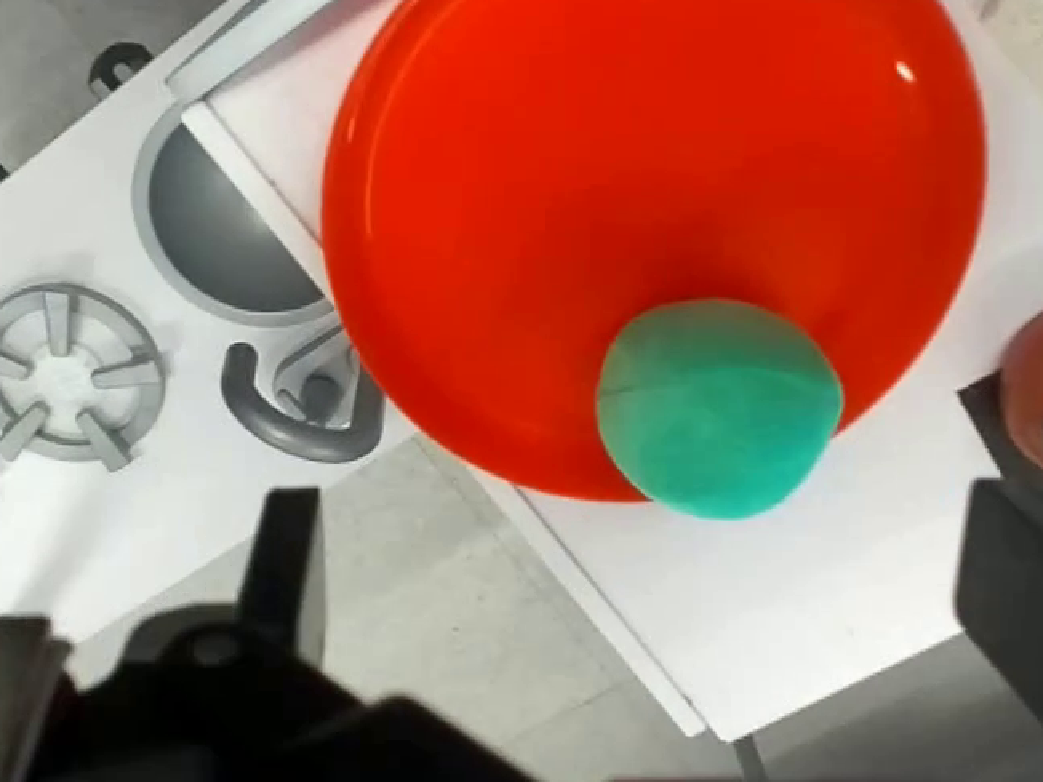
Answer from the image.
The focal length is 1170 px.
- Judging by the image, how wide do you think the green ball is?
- 6.5 cm
